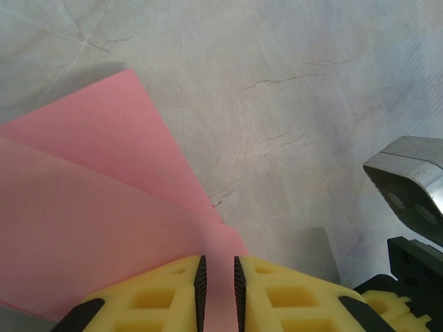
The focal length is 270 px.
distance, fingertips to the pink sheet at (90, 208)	1.8 in
